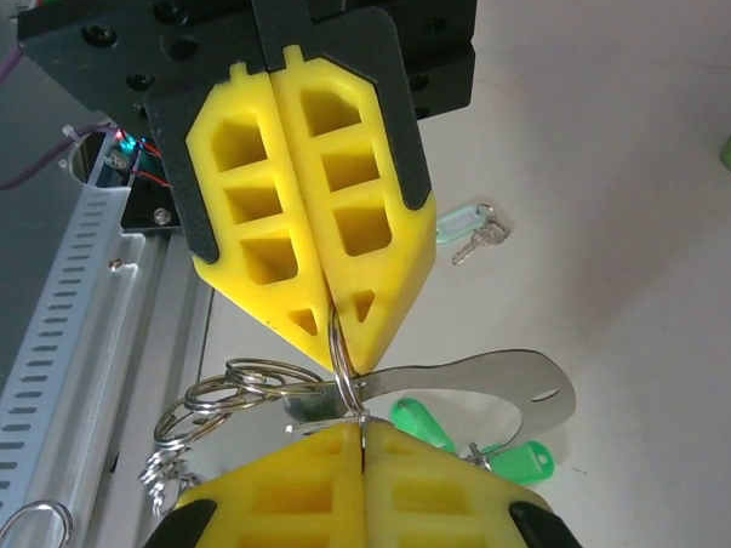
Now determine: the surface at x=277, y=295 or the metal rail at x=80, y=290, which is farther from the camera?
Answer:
metal rail at x=80, y=290
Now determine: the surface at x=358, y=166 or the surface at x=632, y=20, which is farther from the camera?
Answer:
surface at x=632, y=20
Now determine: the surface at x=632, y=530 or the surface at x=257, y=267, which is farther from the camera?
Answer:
surface at x=632, y=530
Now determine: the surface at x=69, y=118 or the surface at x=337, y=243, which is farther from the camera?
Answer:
surface at x=69, y=118
